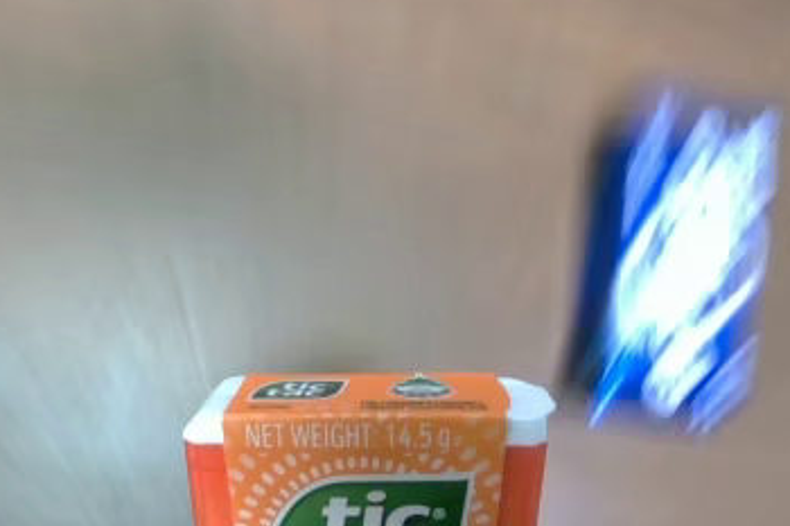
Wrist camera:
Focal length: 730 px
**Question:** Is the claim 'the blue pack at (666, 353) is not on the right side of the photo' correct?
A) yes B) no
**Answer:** B

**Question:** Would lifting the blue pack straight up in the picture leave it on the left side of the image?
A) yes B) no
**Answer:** B

